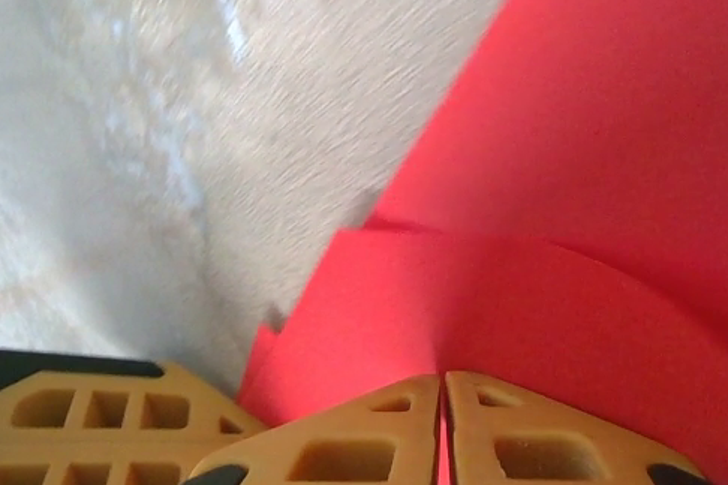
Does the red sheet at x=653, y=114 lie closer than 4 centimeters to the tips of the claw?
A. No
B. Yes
A. No
